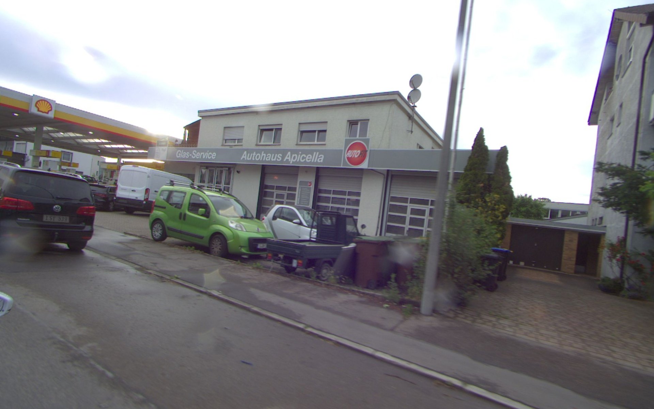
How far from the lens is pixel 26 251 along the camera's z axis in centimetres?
674

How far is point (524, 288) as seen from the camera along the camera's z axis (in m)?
10.4

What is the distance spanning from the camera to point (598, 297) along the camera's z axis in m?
10.7

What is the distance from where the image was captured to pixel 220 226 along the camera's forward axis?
8839 millimetres

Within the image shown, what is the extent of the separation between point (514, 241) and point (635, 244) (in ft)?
21.4

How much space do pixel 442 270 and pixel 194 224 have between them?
21.6 feet

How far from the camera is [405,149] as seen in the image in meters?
18.6

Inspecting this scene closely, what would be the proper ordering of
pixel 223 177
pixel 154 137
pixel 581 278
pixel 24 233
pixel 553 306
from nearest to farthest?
1. pixel 24 233
2. pixel 553 306
3. pixel 581 278
4. pixel 223 177
5. pixel 154 137

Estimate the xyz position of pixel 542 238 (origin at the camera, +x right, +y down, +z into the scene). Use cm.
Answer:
(1139, 128, 1787)

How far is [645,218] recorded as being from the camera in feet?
30.9

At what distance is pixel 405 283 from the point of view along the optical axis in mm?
7397

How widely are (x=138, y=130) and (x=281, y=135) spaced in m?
12.7

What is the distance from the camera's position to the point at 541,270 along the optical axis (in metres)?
17.1

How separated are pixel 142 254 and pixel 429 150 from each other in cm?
1188

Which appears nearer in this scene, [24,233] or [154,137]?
[24,233]

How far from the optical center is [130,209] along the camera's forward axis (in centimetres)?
1856

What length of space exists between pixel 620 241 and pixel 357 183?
11111 millimetres

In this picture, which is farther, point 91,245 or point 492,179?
point 492,179

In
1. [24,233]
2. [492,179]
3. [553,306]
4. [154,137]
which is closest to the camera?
[24,233]

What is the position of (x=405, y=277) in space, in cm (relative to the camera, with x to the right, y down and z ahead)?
(173, 137, 751)

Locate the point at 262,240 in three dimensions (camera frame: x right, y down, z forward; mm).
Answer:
(-1783, 693, 9118)

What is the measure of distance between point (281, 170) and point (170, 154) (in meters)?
9.68

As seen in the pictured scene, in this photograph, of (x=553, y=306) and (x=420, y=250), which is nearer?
(x=420, y=250)
